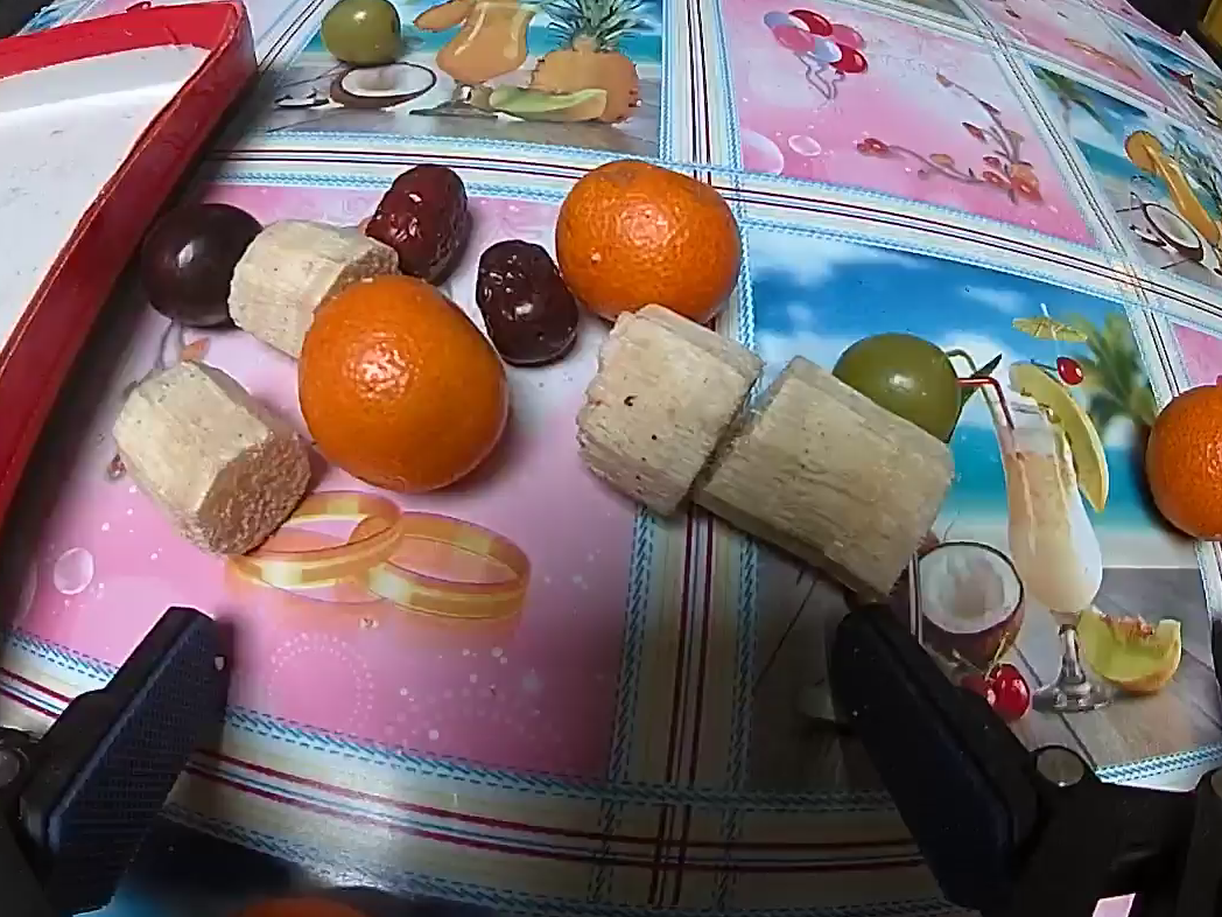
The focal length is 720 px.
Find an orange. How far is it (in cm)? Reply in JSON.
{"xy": [404, 401], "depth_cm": 10.8}
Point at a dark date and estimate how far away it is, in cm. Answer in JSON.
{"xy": [527, 312], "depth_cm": 13.4}
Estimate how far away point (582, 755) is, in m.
0.102
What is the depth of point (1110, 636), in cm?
10.6
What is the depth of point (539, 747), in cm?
10.3
